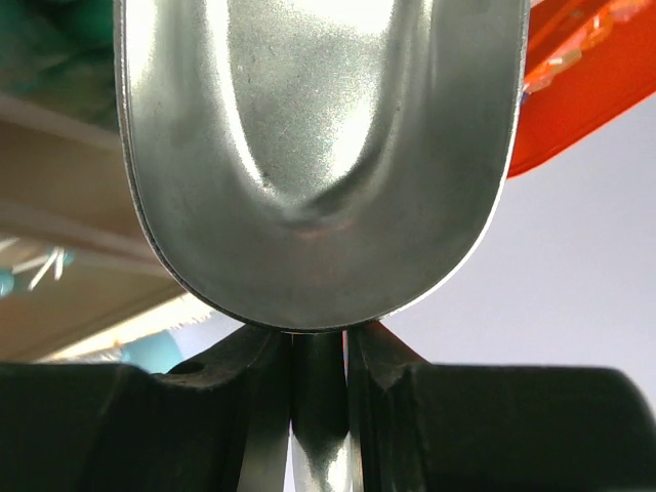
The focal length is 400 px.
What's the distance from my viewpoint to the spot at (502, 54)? Around 9.6 cm.
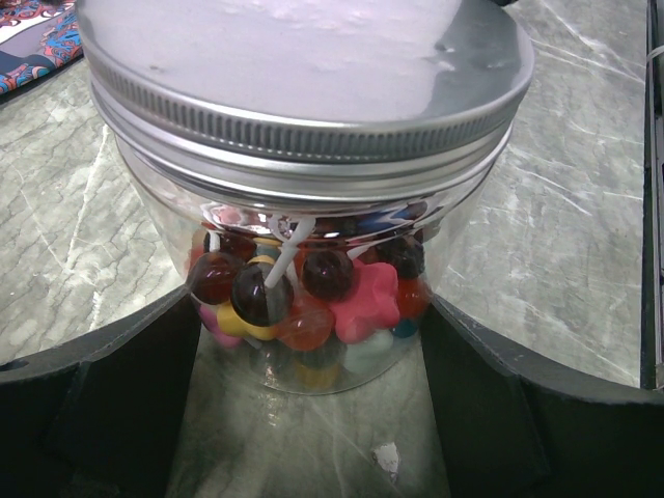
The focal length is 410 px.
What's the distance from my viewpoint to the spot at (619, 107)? Around 24.1 cm.
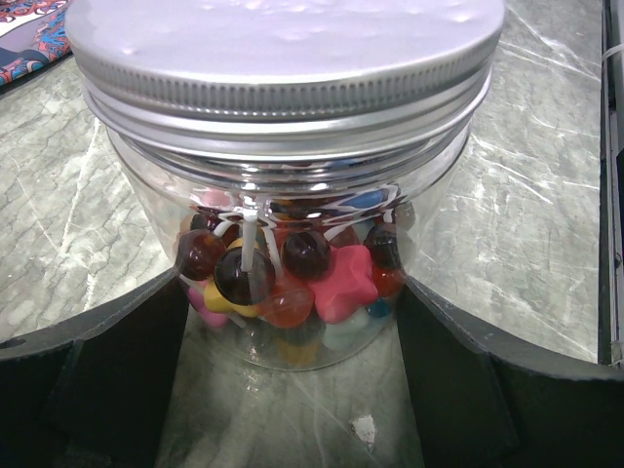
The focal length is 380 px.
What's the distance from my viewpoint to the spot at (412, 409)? Around 13.0 cm.
